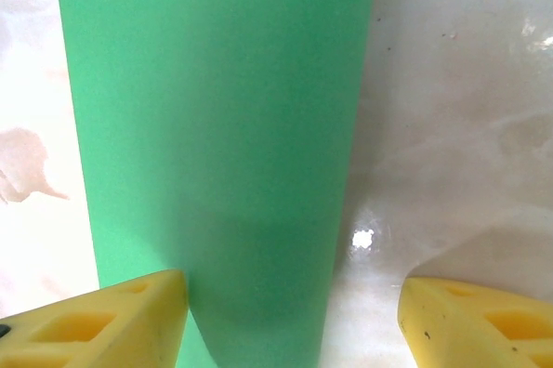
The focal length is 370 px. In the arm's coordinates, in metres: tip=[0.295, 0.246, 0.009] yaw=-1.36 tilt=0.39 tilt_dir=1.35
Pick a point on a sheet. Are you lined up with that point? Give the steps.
Sheet: pixel (215, 108)
Going straight down, the gripper lands at: (300, 286)
Error right in the image ≈ -0.015 m
Error up in the image ≈ 0.047 m
Image right, in the arm's axes = (cos(yaw), sin(yaw)) = (cos(-1.36), sin(-1.36)) = (0.209, -0.978)
Image up, in the arm's axes = (-sin(yaw), cos(yaw)) = (0.978, 0.209)
Move = error right × image right + error up × image up = -0.015 × (0.209, -0.978) + 0.047 × (0.978, 0.209) = (0.043, 0.024) m
Goal = tip + move = (0.295, 0.246) + (0.043, 0.024) = (0.338, 0.270) m
Length of the move = √(0.043² + 0.024²) = 0.049 m
Lined up (within 0.02 m)? 0.049 ≥ 0.02, so no
